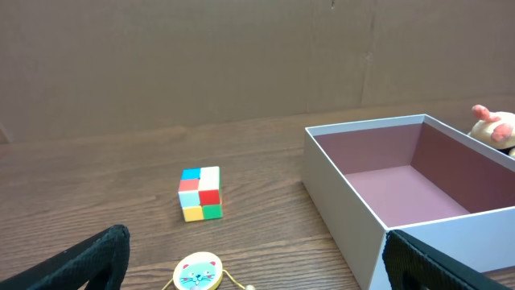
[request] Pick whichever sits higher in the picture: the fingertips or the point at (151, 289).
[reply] The fingertips
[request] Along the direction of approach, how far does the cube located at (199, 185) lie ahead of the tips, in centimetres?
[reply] About 19.7 centimetres
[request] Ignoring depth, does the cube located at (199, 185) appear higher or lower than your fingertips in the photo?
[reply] Higher
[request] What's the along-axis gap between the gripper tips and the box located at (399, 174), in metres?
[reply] About 0.279 metres
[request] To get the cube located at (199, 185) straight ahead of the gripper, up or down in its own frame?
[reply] Down
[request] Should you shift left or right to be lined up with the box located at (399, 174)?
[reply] Right
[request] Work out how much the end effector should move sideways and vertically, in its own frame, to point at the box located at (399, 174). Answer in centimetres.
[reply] 22.3 centimetres to the right; 14.9 centimetres down
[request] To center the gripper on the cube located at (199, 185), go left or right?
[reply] Left
